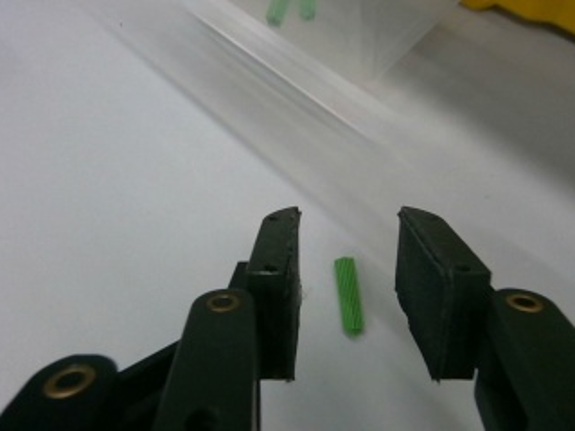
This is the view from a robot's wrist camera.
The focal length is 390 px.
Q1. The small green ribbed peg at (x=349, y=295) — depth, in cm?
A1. 12.9 cm

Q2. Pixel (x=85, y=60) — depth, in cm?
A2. 19.8 cm

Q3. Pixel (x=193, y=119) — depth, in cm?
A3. 17.3 cm

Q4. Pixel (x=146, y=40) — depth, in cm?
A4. 19.7 cm

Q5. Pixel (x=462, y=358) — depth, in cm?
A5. 7.3 cm

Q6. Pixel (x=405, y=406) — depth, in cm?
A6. 11.5 cm

